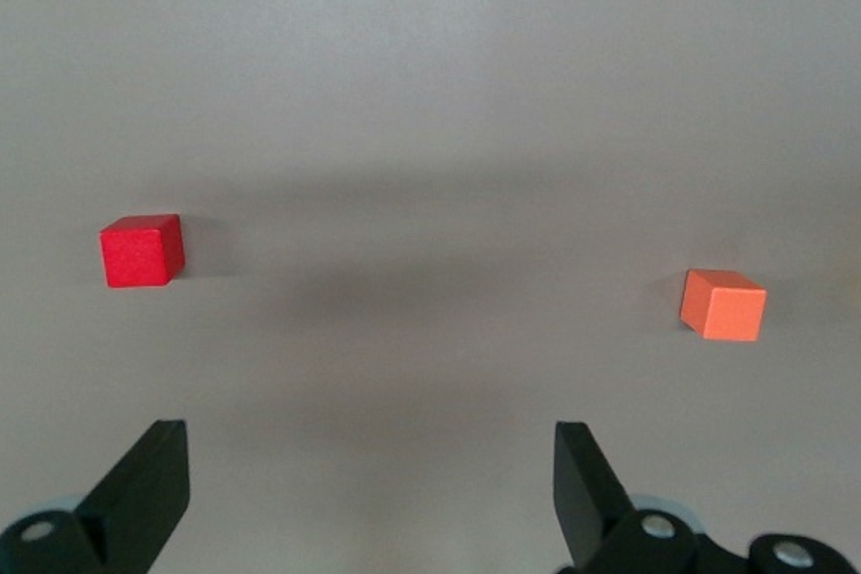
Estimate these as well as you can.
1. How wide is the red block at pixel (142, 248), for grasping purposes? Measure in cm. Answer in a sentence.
The true width of the red block at pixel (142, 248) is 6.2 centimeters.
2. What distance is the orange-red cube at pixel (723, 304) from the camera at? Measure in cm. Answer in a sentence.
The orange-red cube at pixel (723, 304) sits 54.2 centimeters from the camera.
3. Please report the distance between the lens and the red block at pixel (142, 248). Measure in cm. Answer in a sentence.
The distance between the lens and the red block at pixel (142, 248) is 50.1 centimeters.
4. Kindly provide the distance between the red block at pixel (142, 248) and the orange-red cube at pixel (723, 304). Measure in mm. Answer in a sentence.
The 3D distance between the red block at pixel (142, 248) and the orange-red cube at pixel (723, 304) comes to 495 millimeters.
